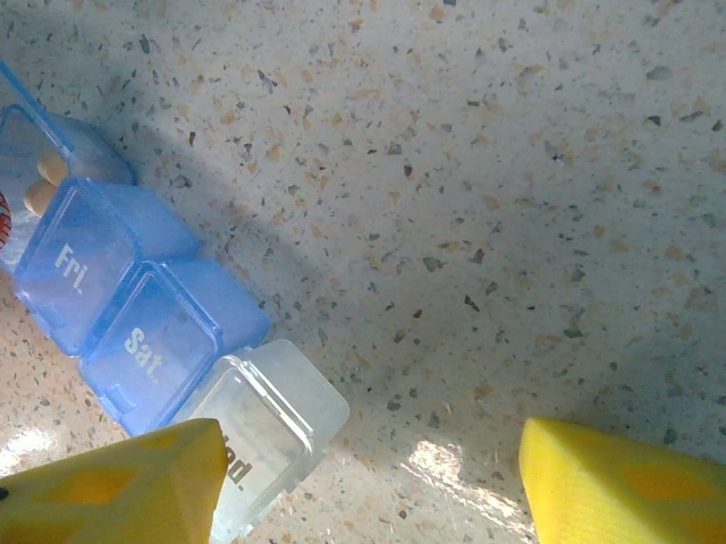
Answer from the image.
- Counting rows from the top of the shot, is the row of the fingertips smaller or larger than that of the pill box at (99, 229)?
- The row number is larger for the fingertips.
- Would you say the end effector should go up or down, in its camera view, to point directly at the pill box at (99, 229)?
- Move up in the image.
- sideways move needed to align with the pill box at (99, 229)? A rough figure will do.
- Maybe 6 cm to the left.
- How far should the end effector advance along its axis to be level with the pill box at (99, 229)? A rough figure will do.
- The pill box at (99, 229): 3 cm.
